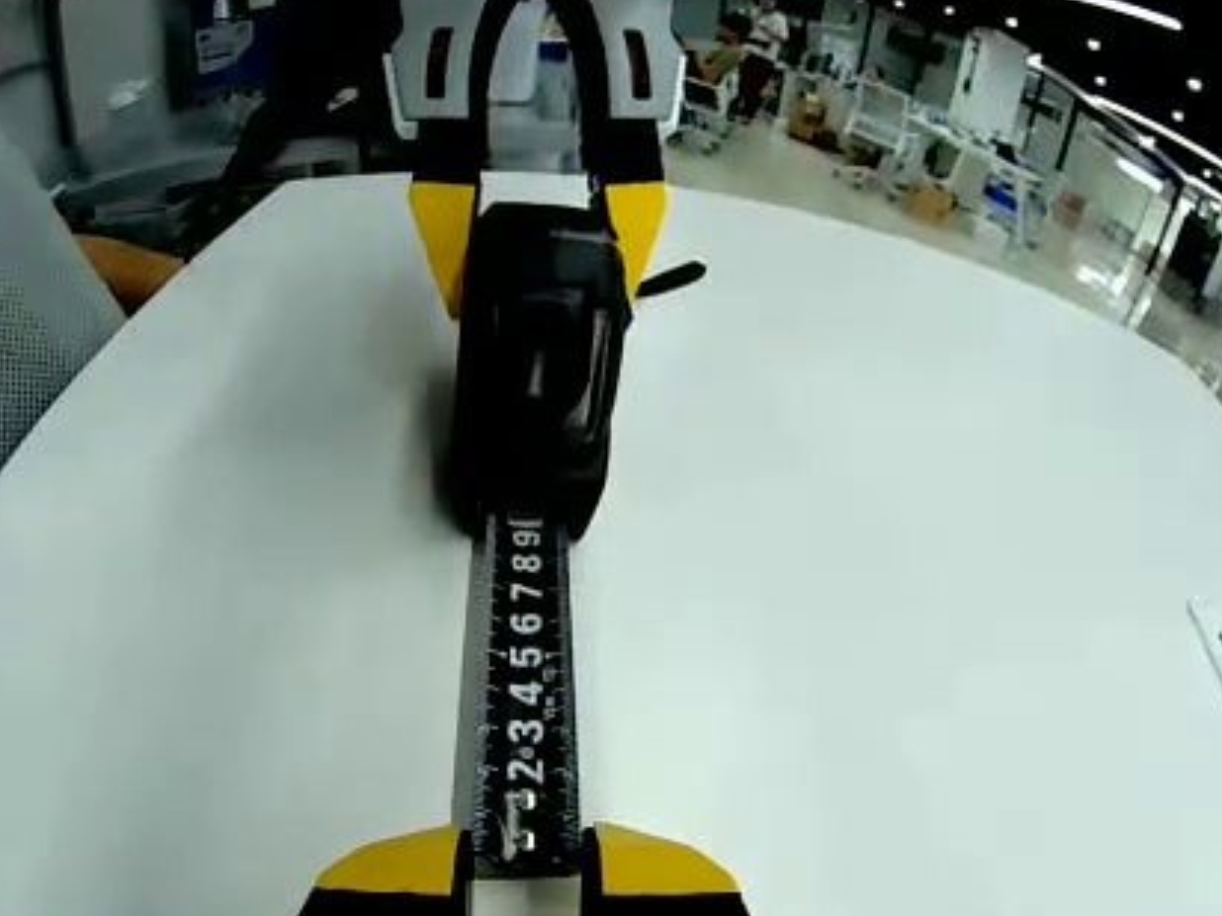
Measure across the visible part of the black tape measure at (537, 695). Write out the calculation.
Real size: about 2.2 cm
Edges: (481, 695), (573, 695)
Size in the image = 573 - 481 = 92 px
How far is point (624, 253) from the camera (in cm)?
19.0
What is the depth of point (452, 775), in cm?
14.0
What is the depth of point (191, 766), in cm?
13.3
